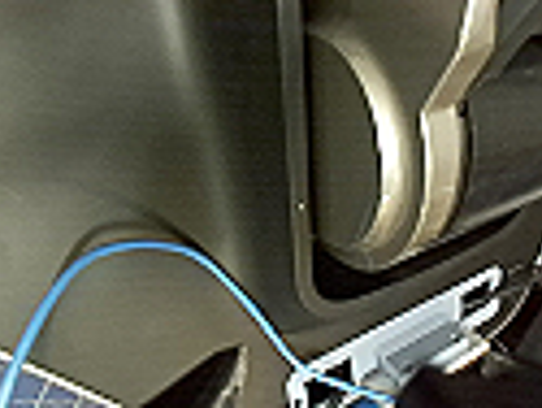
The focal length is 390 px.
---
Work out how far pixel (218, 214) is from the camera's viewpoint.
About 8.1 in.
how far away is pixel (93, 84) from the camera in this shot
About 6.7 in.
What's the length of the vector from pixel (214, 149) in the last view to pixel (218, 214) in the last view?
About 1.3 in.
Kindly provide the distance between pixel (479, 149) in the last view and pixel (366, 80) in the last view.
About 1.9 in.
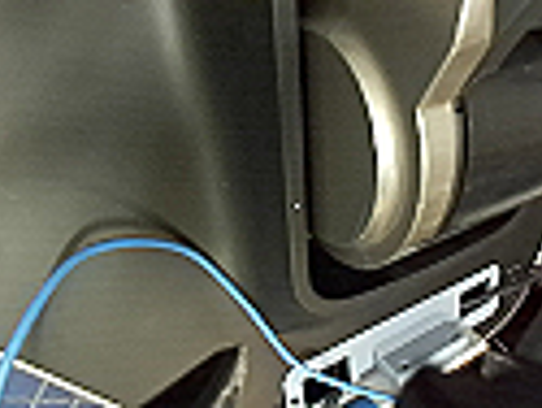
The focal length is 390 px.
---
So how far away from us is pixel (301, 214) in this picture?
About 7.4 in.
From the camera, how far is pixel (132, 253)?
About 7.6 in.
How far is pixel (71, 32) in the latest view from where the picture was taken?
About 6.4 in.
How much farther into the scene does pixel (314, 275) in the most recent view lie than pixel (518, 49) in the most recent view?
About 3.4 in.
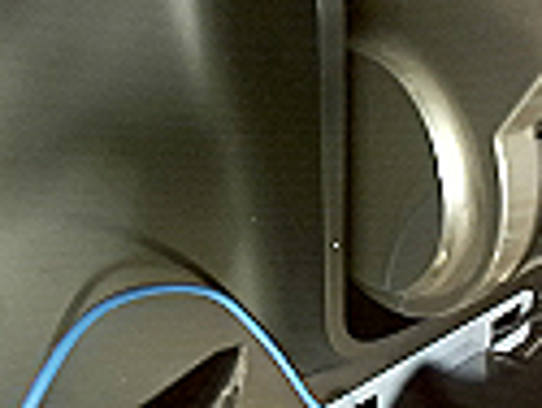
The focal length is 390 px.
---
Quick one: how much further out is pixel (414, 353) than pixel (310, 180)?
About 4.3 in.
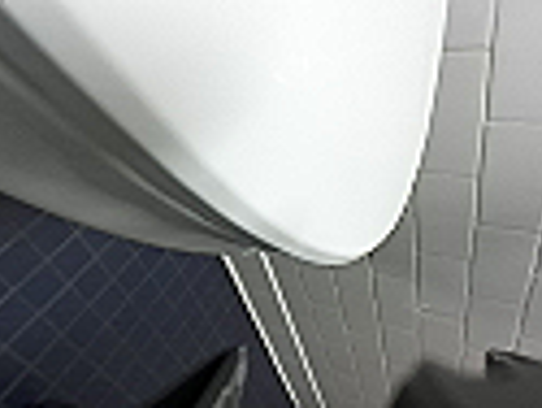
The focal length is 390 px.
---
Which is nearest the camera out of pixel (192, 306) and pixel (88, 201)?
Pixel (88, 201).
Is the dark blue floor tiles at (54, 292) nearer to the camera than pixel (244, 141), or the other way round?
Pixel (244, 141).
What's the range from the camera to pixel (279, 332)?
About 39.5 in.
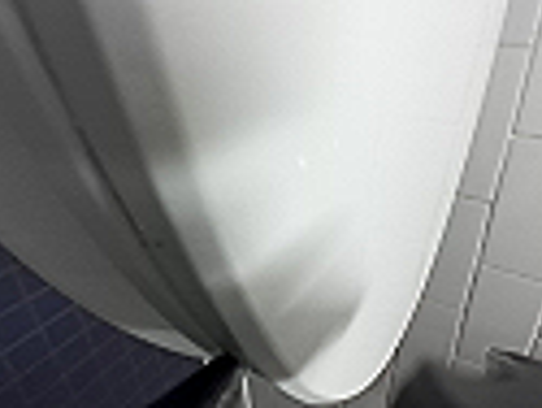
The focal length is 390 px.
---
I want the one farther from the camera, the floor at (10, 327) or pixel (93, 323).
Pixel (93, 323).
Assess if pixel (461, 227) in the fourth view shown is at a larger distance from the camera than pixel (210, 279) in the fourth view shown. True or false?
False.
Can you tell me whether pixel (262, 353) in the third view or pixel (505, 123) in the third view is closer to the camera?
Pixel (505, 123) in the third view.
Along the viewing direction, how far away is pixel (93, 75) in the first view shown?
About 6.7 in.
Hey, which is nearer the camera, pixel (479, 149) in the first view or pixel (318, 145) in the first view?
Pixel (479, 149) in the first view.
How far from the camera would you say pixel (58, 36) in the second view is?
About 6.4 in.
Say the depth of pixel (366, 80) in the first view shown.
About 5.5 in.
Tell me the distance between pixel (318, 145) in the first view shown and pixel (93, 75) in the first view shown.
About 3.9 in.
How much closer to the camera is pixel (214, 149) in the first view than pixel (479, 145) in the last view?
8.0 in.
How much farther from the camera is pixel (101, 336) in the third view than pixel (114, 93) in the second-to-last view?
3.3 in.
